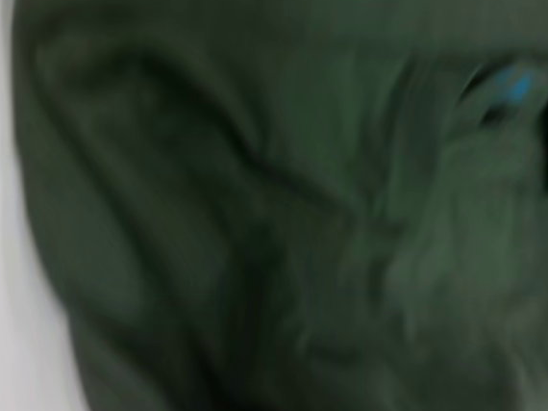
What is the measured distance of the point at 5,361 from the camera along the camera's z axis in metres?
0.190

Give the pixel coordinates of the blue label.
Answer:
(516,85)

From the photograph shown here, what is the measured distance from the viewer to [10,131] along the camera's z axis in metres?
0.188

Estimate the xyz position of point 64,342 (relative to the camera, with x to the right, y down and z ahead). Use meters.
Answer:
(-0.073, 0.047, 0.204)

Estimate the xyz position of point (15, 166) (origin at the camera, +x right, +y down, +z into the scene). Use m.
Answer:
(-0.084, -0.012, 0.190)

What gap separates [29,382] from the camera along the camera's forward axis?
19.5 cm

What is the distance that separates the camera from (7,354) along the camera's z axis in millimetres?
191

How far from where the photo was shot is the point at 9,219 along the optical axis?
190mm

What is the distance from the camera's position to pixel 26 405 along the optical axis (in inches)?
7.67

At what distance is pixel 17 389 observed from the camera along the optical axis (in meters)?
0.193

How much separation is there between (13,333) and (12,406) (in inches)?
0.93

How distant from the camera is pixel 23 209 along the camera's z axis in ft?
0.634
